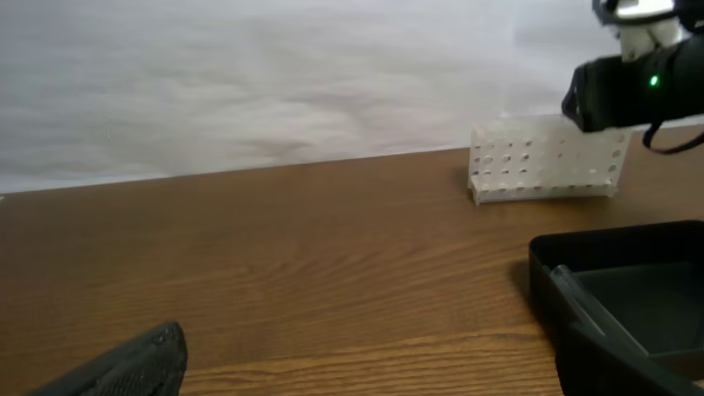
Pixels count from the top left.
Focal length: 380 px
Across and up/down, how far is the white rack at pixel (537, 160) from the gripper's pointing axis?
Right: 7.2 inches, down: 3.4 inches
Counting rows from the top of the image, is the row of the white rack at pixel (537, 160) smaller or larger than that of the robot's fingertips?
Smaller
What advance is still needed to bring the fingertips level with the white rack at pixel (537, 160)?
Approximately 15.0 inches
